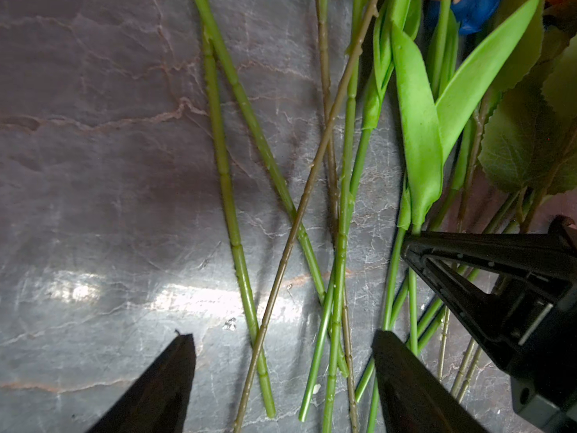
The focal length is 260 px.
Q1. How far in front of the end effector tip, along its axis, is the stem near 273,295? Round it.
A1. Around 4cm

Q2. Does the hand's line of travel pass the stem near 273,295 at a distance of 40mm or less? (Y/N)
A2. Y

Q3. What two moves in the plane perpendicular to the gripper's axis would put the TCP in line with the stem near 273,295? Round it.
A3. 1cm to the left / 2cm down

